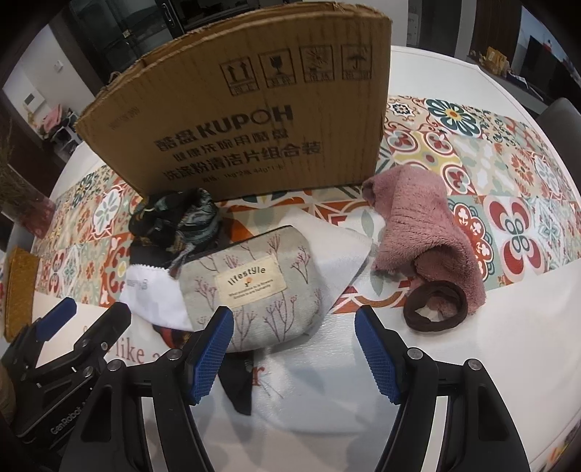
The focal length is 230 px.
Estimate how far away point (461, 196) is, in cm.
17.9
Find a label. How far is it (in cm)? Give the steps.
Pixel: (259, 279)
Edge pixels: (219, 294), (280, 271)
Apparent size = sqrt((280 - 219)^2 + (294 - 271)^2) = 65 px
Real size ≈ 4.7 cm
Distance from the camera = focal length * real size / apparent size = 230 * 4.7 / 65 = 16.6 cm
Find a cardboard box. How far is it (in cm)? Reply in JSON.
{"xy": [273, 99], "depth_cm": 11.1}
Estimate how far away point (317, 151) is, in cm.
15.6
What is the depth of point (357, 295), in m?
0.17
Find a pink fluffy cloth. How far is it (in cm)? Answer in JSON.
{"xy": [422, 238], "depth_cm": 12.2}
